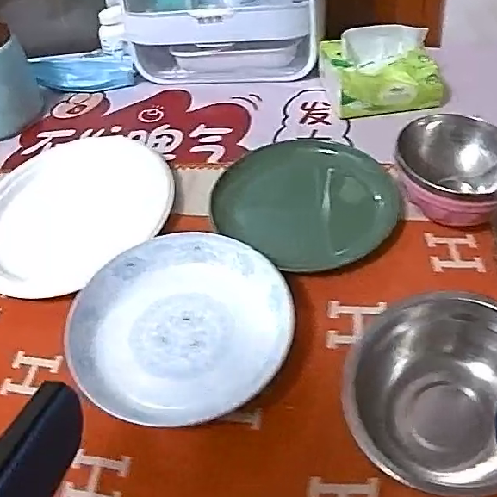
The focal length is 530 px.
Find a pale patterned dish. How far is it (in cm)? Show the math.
Pixel: (179, 332)
Edges: (73, 375), (287, 285)
Size in the image = √((287 − 73)² + (375 − 285)²) = 232 px
Physical size ≈ 18.1 cm
Distance = focal length × physical size ÷ size in the image = 530 × 18.1 ÷ 232 = 41.3 cm
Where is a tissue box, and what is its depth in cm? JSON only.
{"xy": [404, 83], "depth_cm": 58.5}
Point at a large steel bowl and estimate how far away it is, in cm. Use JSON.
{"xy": [451, 153], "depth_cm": 49.0}
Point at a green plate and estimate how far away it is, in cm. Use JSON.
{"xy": [313, 204], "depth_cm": 50.7}
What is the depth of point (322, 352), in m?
0.403
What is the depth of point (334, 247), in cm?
46.9
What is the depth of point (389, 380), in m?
0.363
